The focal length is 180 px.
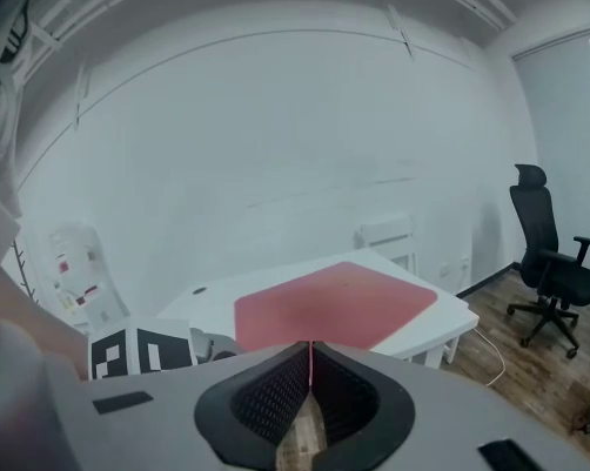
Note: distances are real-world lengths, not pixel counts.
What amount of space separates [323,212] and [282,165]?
0.32 metres

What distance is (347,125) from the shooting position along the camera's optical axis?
86.3 cm

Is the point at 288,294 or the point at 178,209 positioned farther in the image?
the point at 178,209

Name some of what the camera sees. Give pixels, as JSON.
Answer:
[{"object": "black office chair", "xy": [548, 251]}]

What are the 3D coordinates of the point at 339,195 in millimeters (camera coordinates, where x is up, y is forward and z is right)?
(215, 914, 230)

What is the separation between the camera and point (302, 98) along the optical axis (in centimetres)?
83.0

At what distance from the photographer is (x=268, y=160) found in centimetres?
87.0

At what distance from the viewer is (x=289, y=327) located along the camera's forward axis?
35.3 cm

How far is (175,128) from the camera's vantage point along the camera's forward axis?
808mm

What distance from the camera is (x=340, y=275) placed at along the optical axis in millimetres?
547

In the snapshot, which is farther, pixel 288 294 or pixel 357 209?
pixel 357 209

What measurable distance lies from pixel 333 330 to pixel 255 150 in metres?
0.86

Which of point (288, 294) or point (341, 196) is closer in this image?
point (288, 294)

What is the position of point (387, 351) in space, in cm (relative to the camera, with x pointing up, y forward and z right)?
(-18.3, 22.2, 14.3)

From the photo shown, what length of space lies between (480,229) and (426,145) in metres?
0.87

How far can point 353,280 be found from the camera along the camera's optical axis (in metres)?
0.49

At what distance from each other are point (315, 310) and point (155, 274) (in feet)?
3.29

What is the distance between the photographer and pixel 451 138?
35.15 inches
